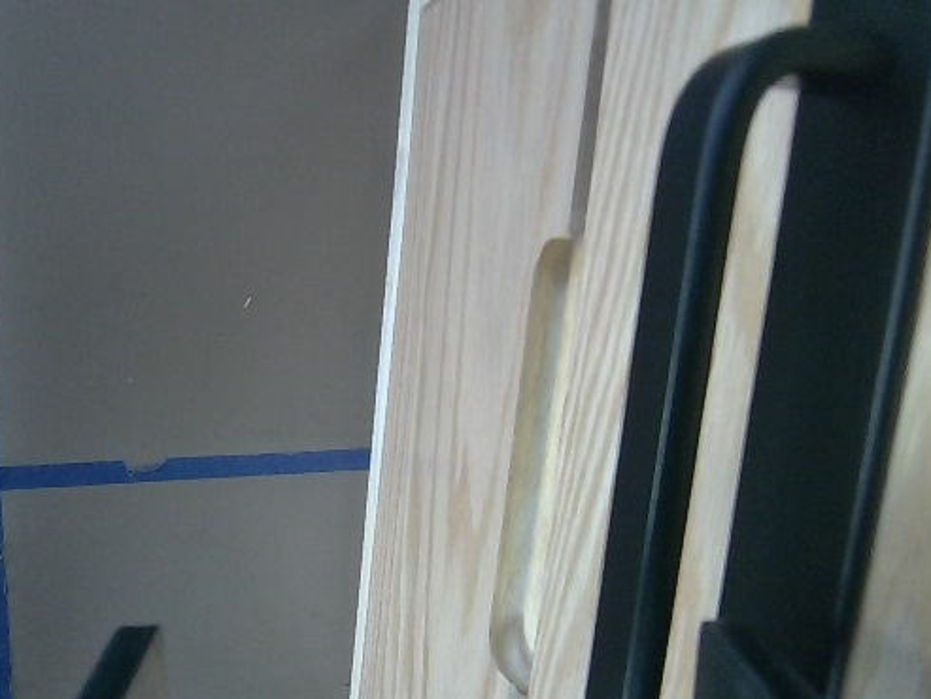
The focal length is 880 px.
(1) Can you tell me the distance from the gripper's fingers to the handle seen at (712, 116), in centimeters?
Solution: 10 cm
